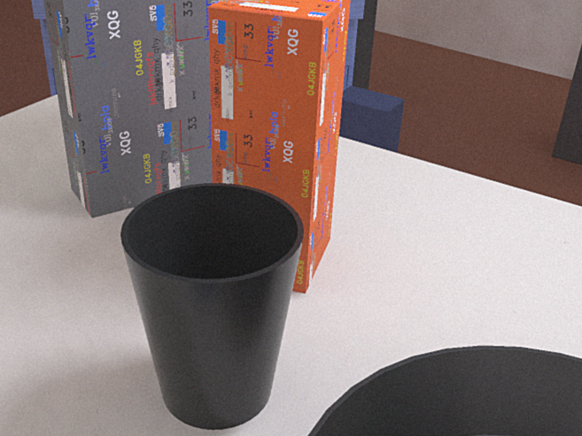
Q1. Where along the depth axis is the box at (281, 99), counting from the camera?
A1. 41.3 cm

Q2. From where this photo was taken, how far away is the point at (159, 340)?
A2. 34.6 cm

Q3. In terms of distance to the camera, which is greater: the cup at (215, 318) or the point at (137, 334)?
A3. the point at (137, 334)

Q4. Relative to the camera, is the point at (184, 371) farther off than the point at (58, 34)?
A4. no

